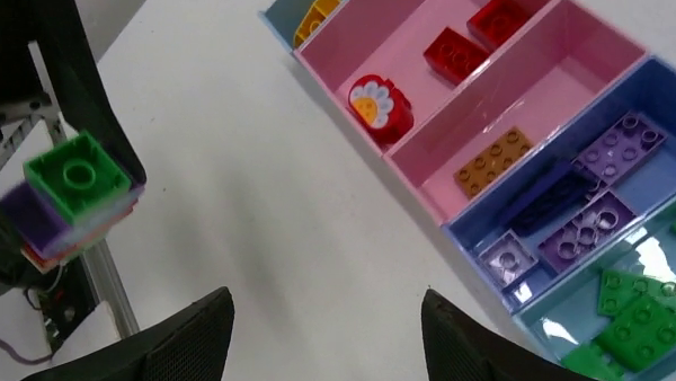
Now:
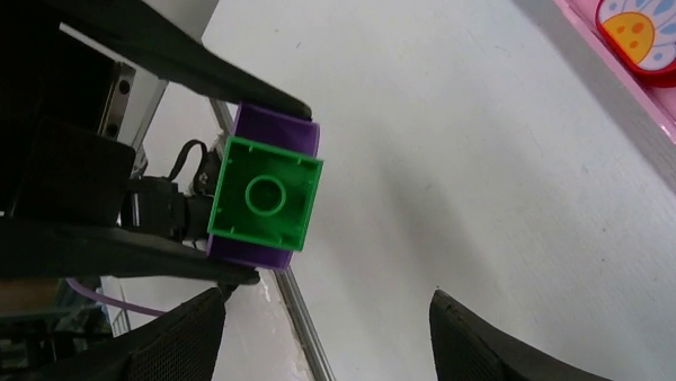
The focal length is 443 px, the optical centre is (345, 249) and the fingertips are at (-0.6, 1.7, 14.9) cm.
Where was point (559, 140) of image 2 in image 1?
[337, 178]
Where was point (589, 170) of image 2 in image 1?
[356, 197]
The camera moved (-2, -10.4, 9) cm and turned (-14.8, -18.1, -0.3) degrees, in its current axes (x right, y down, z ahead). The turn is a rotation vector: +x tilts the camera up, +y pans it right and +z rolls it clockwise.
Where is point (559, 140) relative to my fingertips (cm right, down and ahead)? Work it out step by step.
In image 1: (337, 178)
Lens distortion: small
Corrected for the turn = (337, 178) rotated by (14.8, 18.1, 0.3) degrees = (488, 45)
Shift in y = 45 − 140 = -95 px
Pixels from centre = 45 − 249 = -204 px
Depth = (focal length × move down − pixels from centre × move ahead) / shift = (443 × (-10.4) − (-204) × 9) / (-95) = (-4607.2 − (-1836)) / (-95) = -2771.2 / (-95) = 29.2 cm
Right of the camera ≈ 14.3 cm
Down from the camera ≈ -7.2 cm
From the fingertips = (right, down, depth) − fingertips = (14.3, -7.2, 29.2) − (-0.6, 1.7, 14.9) = (14.9, -8.9, 14.3) cm
Between the fingers? no
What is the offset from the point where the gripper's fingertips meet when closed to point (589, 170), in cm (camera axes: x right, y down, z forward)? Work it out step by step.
In image 1: (356, 197)
Lens distortion: small
Corrected for the turn = (356, 197) rotated by (14.8, 18.1, 0.3) degrees = (510, 67)
Shift in y = 67 − 170 = -103 px
Pixels from centre = 67 − 249 = -182 px
Depth = (focal length × move down − pixels from centre × move ahead) / shift = (443 × (-10.4) − (-182) × 9) / (-103) = (-4607.2 − (-1638)) / (-103) = -2969.2 / (-103) = 28.8 cm
Right of the camera ≈ 16.1 cm
Down from the camera ≈ -5.1 cm
From the fingertips = (right, down, depth) − fingertips = (16.1, -5.1, 28.8) − (-0.6, 1.7, 14.9) = (16.7, -6.8, 13.9) cm
Between the fingers? no
